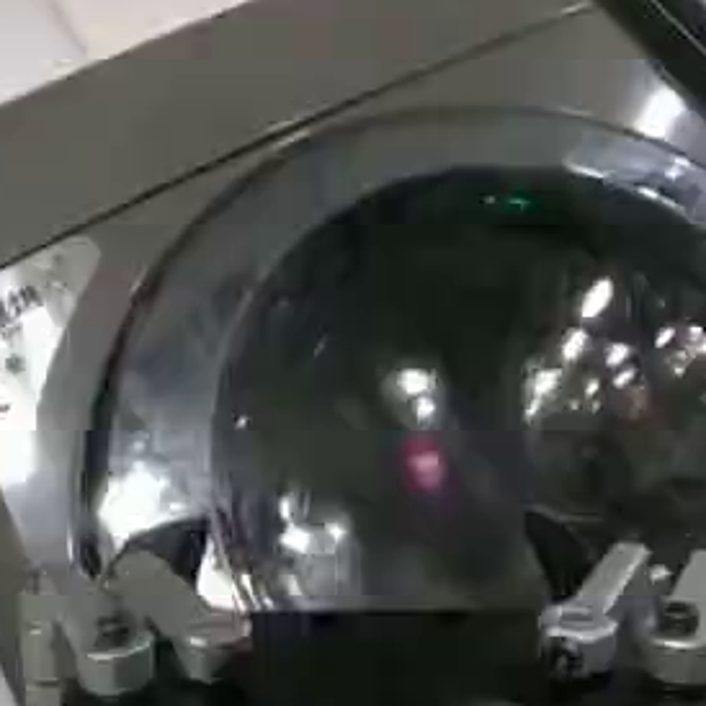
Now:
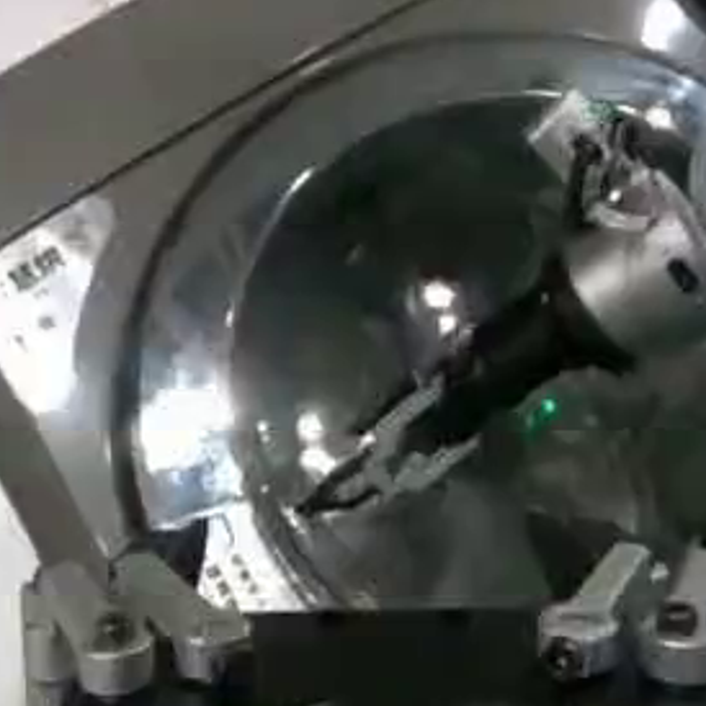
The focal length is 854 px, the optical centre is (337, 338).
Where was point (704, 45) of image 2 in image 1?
[702, 134]
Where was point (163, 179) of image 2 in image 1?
[155, 223]
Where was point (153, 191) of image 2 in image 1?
[141, 236]
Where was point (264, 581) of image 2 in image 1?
hidden
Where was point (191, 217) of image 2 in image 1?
[180, 265]
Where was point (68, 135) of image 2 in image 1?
[57, 175]
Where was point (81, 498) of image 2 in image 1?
[38, 561]
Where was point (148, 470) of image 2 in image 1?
[110, 529]
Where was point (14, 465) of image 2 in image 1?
out of view
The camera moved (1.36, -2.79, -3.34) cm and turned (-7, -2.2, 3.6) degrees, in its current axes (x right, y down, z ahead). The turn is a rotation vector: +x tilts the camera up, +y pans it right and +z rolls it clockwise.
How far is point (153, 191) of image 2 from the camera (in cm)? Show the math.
In image 1: (141, 236)
Lens distortion: small
With the camera's turn undone = (141, 236) rotated by (7, 2.2, -3.6) degrees = (162, 141)
Parallax in y = 141 − 191 = -50 px
Pixels from centre = 141 − 338 = -197 px
Depth = (focal length × move down − pixels from centre × move ahead) / parallax = (854 × (-2.79) − (-197) × (-3.34)) / (-50) = (-2382.66 − 657.98) / (-50) = -3040.64 / (-50) = 60.8 cm
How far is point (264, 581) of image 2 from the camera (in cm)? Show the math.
In image 1: hidden, so can't triangulate
Depth by eye ≈ 53.1 cm
